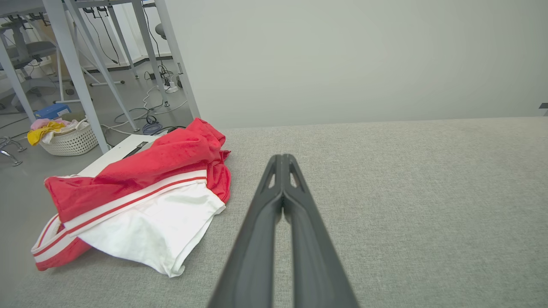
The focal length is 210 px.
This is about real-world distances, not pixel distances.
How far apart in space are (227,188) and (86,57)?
2.861 metres

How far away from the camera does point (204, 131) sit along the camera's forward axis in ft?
0.917

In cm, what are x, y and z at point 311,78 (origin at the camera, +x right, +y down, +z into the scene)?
(11.2, -20.3, 62.2)

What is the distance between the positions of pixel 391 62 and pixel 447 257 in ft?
1.740

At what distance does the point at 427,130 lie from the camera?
407mm

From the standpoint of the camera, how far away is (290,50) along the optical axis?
0.580 meters

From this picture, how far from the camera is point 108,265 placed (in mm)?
235

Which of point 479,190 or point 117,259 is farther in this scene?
point 479,190

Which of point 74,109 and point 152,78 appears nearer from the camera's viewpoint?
point 74,109

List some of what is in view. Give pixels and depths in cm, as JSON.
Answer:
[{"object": "white basket", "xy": [68, 138], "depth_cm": 101.4}]

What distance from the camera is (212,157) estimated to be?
0.281 metres

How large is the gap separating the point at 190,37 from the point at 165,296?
0.607 metres

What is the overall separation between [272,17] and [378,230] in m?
0.537

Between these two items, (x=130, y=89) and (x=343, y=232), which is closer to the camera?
(x=343, y=232)

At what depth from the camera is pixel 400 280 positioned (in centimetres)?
19.6

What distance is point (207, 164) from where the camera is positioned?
11.38 inches

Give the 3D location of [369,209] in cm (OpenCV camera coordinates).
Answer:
(12.0, 7.9, 26.0)

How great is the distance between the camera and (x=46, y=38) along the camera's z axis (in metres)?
1.790
